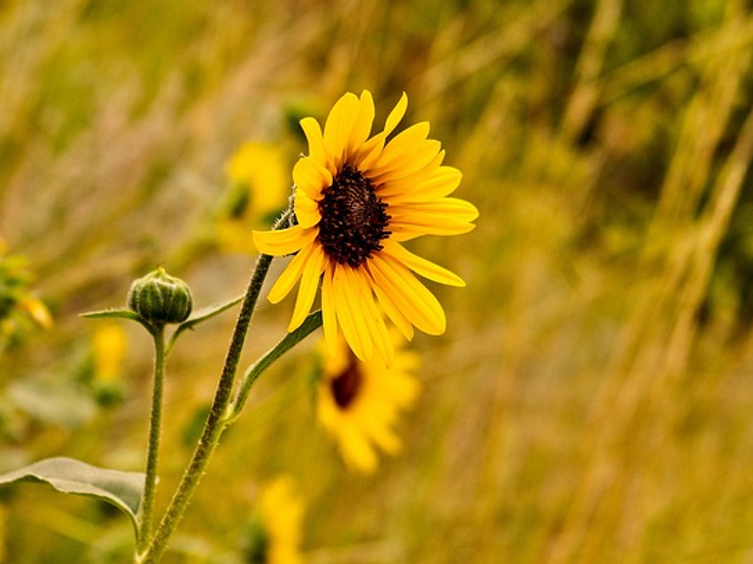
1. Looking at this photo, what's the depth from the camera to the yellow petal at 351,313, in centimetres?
I'd say 46.7 centimetres.
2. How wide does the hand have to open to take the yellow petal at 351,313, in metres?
It measures about 0.008 metres.
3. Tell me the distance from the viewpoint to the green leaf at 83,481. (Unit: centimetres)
About 43.6 centimetres.
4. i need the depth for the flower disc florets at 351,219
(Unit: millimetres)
Its depth is about 475 millimetres.
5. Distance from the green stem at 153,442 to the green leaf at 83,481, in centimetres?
My estimate is 2.8 centimetres.
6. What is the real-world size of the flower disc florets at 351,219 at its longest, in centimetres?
Around 3.1 centimetres long.
